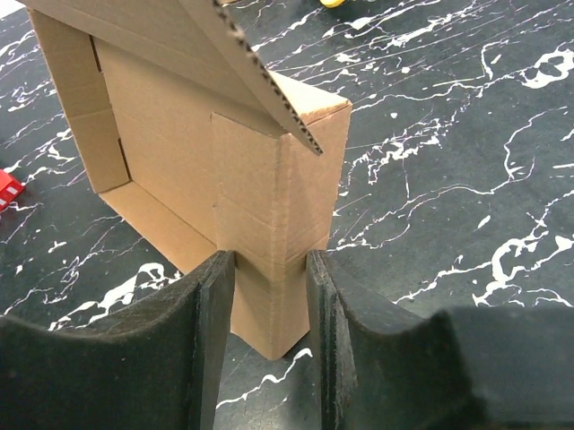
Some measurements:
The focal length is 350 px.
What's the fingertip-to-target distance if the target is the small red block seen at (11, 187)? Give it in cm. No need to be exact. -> 30
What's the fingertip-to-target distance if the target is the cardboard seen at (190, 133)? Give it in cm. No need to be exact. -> 8
